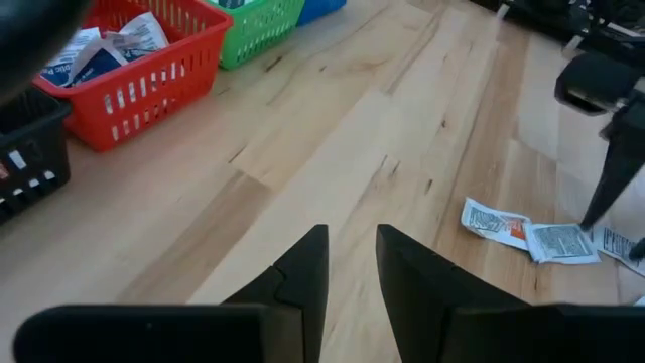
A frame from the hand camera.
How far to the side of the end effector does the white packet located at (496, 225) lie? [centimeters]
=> Close to 10.6cm right.
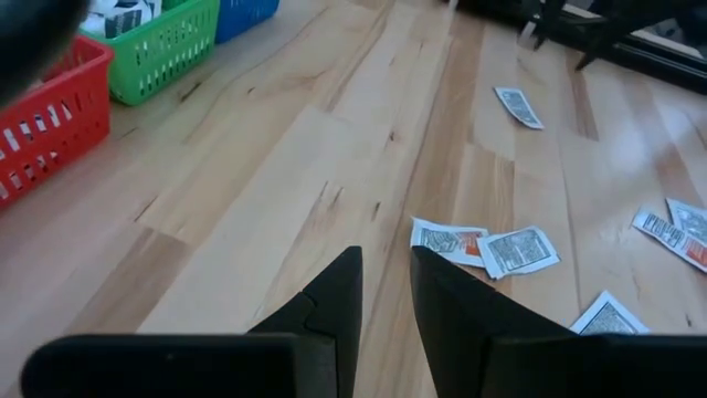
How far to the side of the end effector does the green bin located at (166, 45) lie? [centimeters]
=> Close to 13.7cm left.
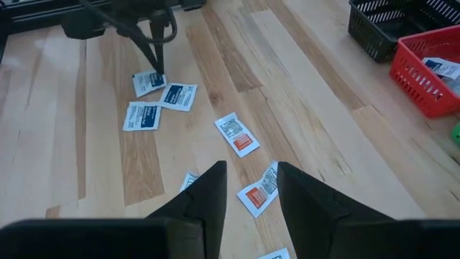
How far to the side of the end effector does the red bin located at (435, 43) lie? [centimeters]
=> Close to 28.5cm right.
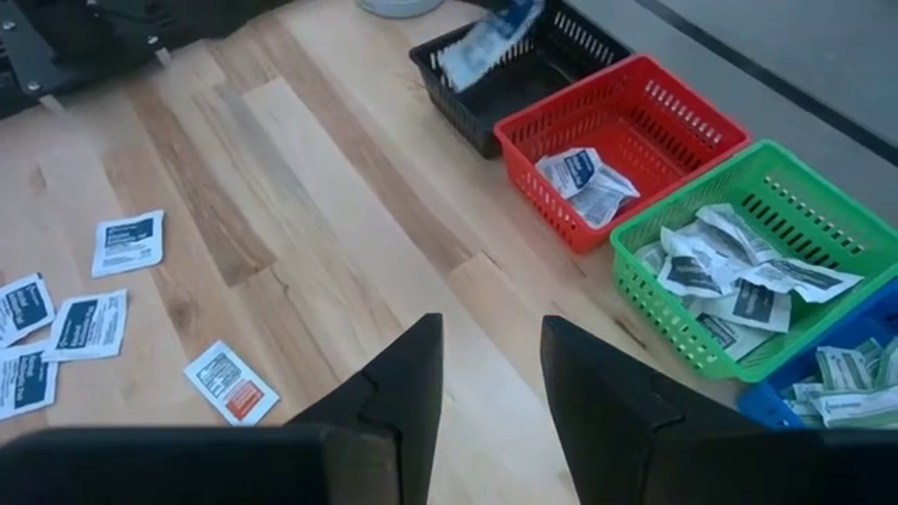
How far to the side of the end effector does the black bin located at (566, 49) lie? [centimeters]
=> Close to 9.8cm right.
